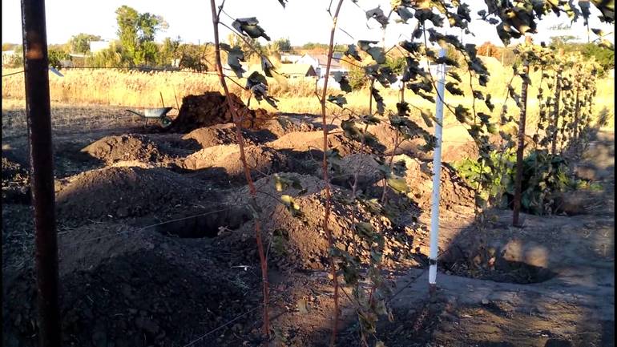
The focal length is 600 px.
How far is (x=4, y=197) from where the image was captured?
7.04 meters

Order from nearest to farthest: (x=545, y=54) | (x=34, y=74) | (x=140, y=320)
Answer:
(x=34, y=74), (x=140, y=320), (x=545, y=54)

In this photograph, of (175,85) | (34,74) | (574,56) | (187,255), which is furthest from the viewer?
(175,85)

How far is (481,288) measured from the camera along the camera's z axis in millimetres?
4758

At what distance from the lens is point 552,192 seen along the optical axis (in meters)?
7.83

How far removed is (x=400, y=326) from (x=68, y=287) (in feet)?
7.13

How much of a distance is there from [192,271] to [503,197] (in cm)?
470

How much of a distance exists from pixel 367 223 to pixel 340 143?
9565 mm

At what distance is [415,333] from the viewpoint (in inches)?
153

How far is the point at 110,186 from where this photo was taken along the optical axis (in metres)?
6.78

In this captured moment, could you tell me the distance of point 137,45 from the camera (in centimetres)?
3466

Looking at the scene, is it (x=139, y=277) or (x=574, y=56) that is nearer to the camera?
(x=139, y=277)

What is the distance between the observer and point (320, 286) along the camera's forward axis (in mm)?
4715

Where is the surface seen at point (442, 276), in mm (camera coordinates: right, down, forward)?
(1122, 864, 5059)

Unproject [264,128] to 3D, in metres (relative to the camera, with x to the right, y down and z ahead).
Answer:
(-1.12, -1.15, 15.46)

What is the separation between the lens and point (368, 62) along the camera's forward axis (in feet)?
6.26

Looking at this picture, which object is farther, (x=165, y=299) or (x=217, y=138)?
(x=217, y=138)

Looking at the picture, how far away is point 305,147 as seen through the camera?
451 inches

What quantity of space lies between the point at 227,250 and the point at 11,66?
31.3 metres

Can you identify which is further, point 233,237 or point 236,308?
point 233,237

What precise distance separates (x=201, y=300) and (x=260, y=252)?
202 centimetres

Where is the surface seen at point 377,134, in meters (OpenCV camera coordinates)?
(1.49, -0.85, 13.13)

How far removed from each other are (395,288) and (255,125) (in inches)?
343
